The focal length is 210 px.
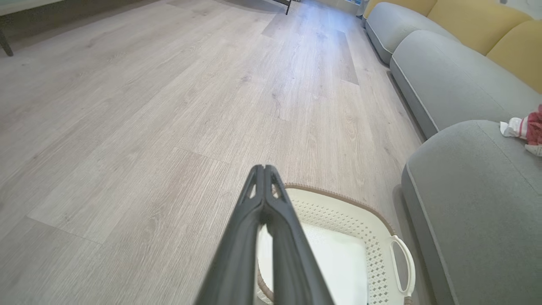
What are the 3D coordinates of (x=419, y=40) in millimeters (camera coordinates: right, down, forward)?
(969, -673, 1286)

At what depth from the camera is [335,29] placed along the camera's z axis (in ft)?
7.08

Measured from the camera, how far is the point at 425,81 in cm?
109.2

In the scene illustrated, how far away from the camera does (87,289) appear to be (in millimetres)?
367

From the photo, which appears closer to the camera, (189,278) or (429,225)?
(189,278)

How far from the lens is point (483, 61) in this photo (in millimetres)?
1061

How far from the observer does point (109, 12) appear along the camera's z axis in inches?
47.12

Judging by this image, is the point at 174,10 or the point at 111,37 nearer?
the point at 111,37

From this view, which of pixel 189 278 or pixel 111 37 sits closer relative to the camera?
pixel 189 278

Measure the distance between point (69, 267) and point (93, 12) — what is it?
4.678 feet

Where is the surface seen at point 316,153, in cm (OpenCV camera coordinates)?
(18.0, 2.9, 77.6)

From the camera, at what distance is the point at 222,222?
0.52m

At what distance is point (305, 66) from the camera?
1305 mm

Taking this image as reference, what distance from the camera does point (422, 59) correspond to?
1178 mm

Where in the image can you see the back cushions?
(479, 20)

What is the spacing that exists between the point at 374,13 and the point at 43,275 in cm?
299.7

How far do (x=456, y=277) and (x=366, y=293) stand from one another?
19.1cm

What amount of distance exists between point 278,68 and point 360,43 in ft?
4.32
